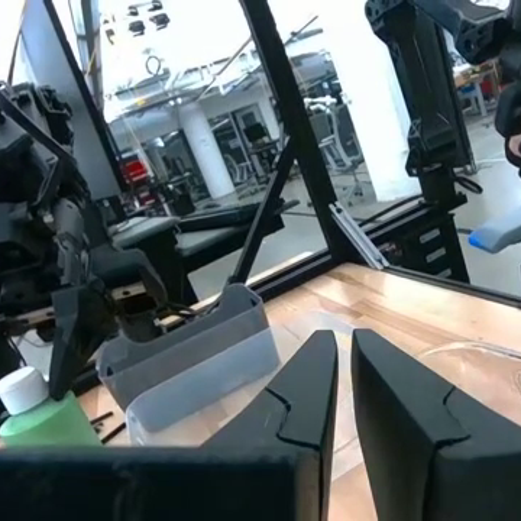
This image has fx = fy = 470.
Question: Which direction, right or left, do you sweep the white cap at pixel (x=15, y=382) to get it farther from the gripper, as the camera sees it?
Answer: left

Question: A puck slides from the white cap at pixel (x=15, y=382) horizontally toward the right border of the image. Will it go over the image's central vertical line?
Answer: yes

